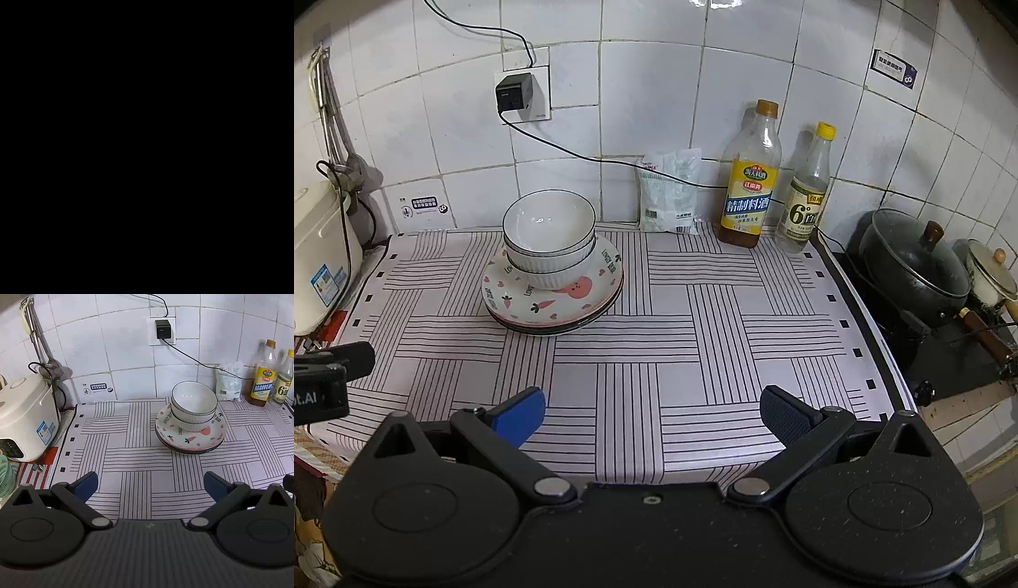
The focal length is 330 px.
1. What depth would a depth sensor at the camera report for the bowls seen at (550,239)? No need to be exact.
399 mm
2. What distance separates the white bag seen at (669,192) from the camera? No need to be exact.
527 mm
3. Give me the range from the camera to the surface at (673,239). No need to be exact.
580 mm
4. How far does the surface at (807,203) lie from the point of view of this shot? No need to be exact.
508 mm
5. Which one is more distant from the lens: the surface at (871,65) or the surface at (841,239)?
the surface at (841,239)
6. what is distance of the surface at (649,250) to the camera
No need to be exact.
559 mm
